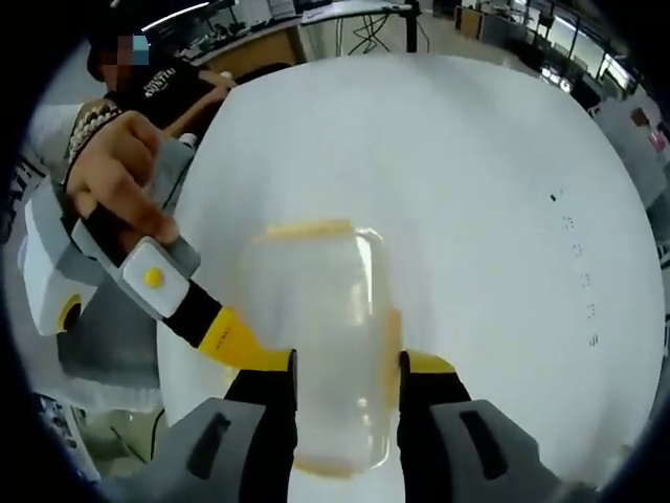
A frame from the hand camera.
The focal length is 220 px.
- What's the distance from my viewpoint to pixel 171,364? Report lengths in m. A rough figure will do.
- 0.21 meters.
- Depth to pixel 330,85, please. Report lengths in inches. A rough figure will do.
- 14 inches.
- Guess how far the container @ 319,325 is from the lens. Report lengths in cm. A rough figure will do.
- 20 centimeters.
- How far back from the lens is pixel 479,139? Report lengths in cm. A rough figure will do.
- 25 centimeters.
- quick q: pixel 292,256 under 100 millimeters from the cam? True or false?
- False.
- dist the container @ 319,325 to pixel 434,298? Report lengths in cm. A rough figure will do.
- 11 centimeters.
